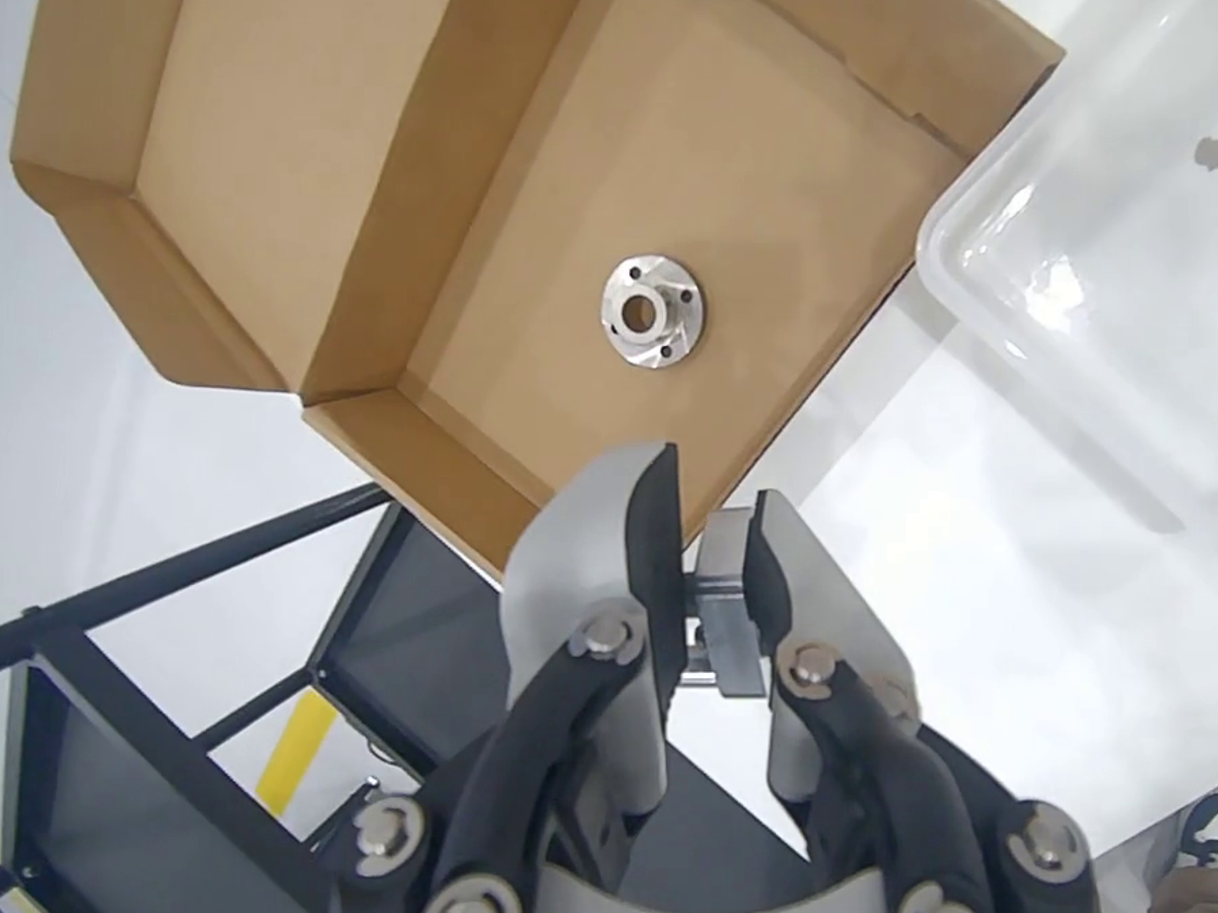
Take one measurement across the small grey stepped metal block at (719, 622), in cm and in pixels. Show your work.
Real span: about 3.7 cm
Endpoints: (712, 515), (725, 697)
Span in the image = sqrt((725 - 712)^2 + (697 - 515)^2) = 182 px
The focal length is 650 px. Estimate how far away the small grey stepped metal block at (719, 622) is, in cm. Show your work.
Depth = focal length * real span / span in the image = 650 * 3.7 / 182 = 13.2 cm
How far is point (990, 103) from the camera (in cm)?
23.1
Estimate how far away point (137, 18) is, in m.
0.327
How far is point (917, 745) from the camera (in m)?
0.079
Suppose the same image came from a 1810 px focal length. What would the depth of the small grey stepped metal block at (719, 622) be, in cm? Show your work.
Depth = focal length * real span / span in the image = 1810 * 3.7 / 182 = 36.8 cm
